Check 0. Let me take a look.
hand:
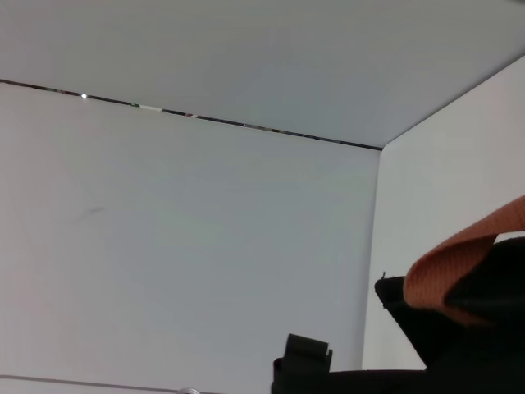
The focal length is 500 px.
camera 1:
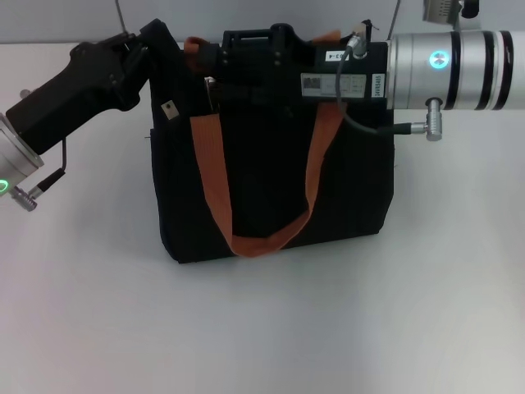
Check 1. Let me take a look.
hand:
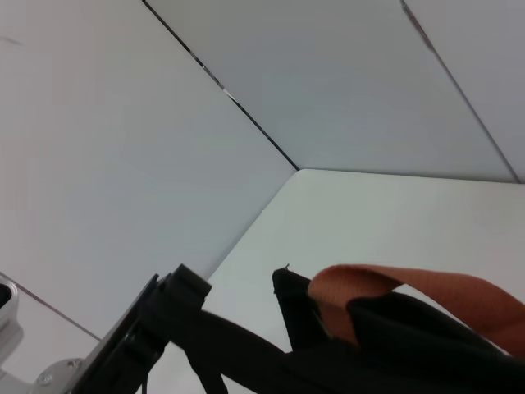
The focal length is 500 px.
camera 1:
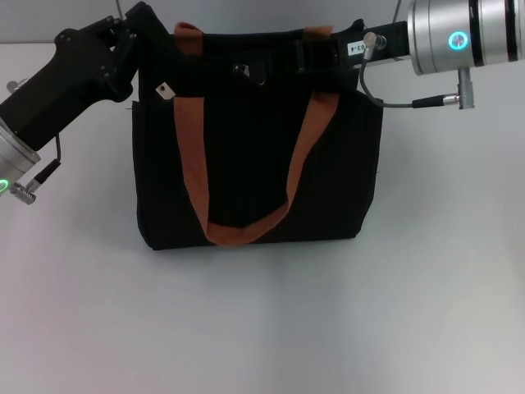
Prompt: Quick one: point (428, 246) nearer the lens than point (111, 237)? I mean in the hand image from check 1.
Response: Yes.

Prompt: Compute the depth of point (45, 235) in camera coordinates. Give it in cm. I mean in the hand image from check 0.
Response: 68.5

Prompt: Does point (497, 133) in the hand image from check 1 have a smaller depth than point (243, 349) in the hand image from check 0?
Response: Yes.

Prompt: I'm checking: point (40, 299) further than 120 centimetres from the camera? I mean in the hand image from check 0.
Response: No.

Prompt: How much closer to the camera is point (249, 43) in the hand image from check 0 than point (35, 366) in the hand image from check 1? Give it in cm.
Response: 16.2

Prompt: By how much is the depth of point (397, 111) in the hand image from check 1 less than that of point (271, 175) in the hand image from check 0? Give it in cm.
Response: 25.3

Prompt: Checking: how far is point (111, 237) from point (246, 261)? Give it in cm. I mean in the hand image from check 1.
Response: 19.5

